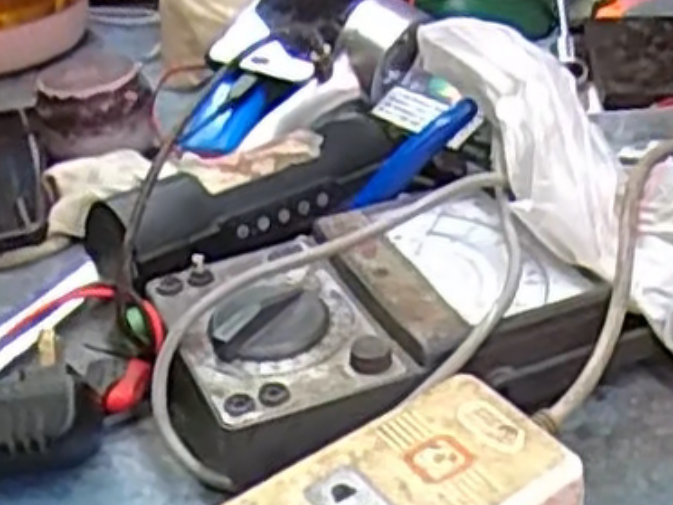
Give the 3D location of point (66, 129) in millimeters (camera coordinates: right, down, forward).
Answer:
(-148, -68, 652)

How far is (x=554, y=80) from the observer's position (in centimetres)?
47.8

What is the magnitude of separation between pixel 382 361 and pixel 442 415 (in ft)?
0.131

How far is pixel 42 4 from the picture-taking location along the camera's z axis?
2.641 feet

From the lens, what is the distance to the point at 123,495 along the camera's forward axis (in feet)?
1.466

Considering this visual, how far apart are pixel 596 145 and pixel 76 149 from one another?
0.308 m

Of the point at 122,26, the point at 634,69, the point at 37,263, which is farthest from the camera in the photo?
the point at 122,26

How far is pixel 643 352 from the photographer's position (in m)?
0.471

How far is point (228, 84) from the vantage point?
2.234 feet

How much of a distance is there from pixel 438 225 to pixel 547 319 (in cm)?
9.0

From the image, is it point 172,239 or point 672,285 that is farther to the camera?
point 172,239

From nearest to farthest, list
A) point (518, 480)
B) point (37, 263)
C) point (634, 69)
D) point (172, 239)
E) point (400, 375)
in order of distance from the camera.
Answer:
point (518, 480) → point (400, 375) → point (172, 239) → point (37, 263) → point (634, 69)

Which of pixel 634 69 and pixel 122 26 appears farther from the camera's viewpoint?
pixel 122 26

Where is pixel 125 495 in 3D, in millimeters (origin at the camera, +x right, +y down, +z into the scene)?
(-79, 92, 446)

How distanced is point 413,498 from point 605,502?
0.087 m

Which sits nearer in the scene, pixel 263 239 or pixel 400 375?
pixel 400 375

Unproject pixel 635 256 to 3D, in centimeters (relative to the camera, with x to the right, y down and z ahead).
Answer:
(12.4, 0.2, 46.6)

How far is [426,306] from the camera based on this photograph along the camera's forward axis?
0.448 m

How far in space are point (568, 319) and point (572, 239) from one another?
0.111ft

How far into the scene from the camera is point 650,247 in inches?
18.34

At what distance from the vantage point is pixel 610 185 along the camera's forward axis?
18.83 inches

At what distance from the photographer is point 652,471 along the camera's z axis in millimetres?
427

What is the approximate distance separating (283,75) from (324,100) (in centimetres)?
5.0
